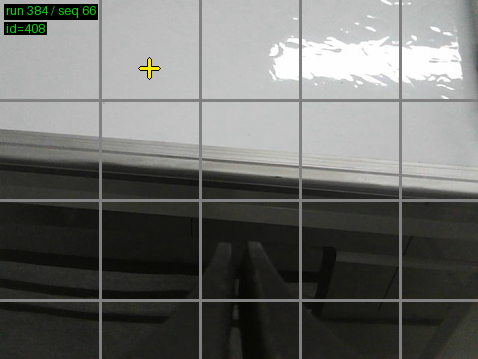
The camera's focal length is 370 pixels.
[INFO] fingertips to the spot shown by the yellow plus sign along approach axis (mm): 152
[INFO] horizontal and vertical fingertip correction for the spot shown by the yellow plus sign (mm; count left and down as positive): [56, -46]
